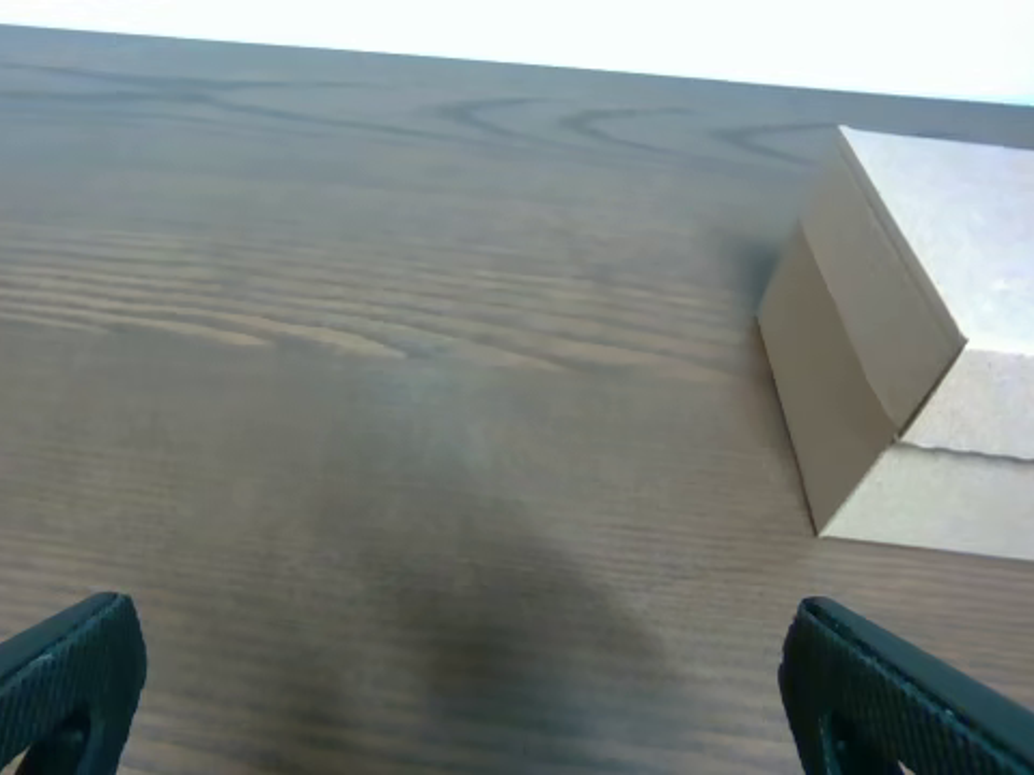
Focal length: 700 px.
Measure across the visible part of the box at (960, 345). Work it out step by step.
Actual span ~ 15.7 cm
Edge pixels: (937, 548), (983, 148)
Span in the image = sqrt((983 - 937)**2 + (548 - 148)**2) = 403 px
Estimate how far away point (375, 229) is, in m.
0.390
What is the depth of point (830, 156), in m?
0.290
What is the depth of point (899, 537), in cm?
26.0
